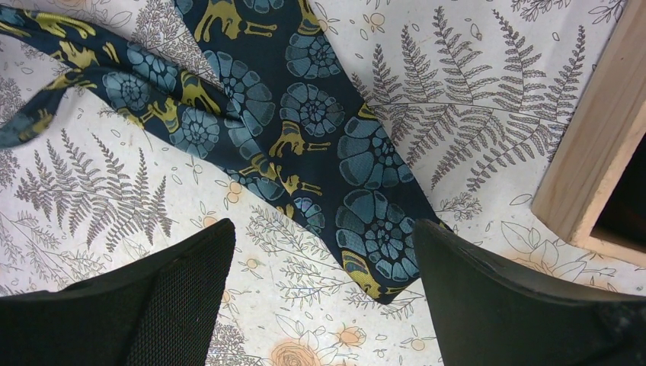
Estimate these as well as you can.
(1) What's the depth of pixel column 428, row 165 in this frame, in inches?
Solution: about 7.9 in
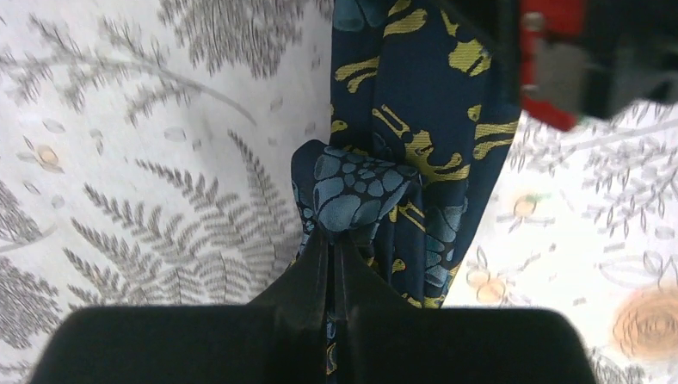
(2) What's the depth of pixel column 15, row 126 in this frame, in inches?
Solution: about 6.0 in
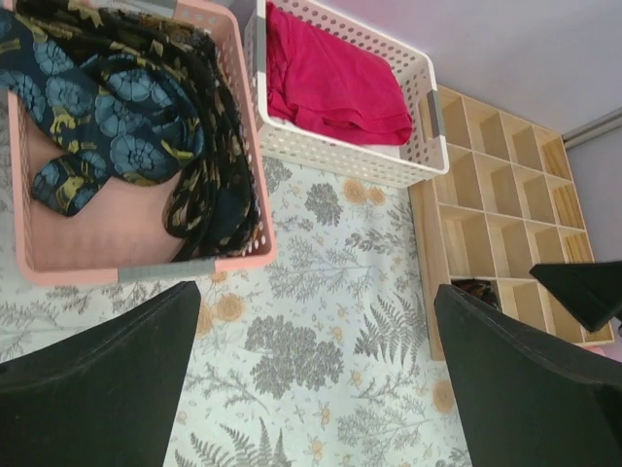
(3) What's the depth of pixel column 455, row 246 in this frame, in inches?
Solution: about 26.6 in
